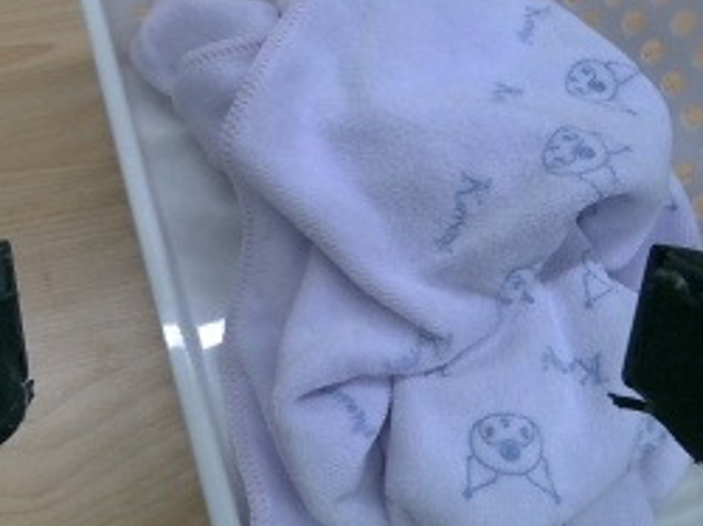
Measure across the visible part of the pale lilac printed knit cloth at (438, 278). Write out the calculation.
True size ≈ 17.4 cm
Edge pixels: (225, 330), (689, 217)
Apparent size = √((689 − 225)² + (330 − 217)²) = 478 px
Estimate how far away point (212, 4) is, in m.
0.229
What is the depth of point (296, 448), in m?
0.180
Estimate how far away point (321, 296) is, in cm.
19.3
